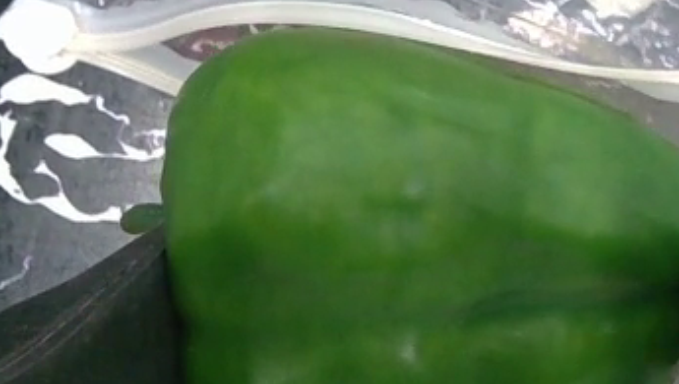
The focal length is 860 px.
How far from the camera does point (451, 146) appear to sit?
0.389 ft

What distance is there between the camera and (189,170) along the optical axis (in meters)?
0.125

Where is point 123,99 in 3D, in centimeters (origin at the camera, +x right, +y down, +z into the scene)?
(-6.4, -2.8, 26.6)

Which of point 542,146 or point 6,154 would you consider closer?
point 542,146

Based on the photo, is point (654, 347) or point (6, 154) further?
point (6, 154)

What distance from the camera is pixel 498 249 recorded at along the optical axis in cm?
12.1

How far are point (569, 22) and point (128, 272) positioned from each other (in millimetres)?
177

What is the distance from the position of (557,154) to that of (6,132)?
0.645ft

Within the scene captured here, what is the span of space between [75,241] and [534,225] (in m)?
0.182

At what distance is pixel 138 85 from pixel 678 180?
17.9 cm

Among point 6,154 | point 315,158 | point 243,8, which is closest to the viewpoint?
point 315,158

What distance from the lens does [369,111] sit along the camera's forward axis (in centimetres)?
11.9

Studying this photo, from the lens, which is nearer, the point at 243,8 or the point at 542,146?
the point at 542,146

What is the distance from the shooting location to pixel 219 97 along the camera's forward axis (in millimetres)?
124

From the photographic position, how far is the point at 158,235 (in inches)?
5.32

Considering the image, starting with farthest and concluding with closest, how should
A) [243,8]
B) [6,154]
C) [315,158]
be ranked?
1. [6,154]
2. [243,8]
3. [315,158]

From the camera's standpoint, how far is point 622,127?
13.0 cm

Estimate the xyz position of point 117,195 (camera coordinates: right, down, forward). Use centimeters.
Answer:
(-6.5, 0.1, 26.7)

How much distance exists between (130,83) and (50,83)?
0.078 ft

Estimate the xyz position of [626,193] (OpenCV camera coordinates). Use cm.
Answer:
(4.3, 0.0, 12.5)

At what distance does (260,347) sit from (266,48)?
0.140 ft

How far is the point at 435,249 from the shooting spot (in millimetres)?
119

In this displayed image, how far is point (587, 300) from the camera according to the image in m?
0.126
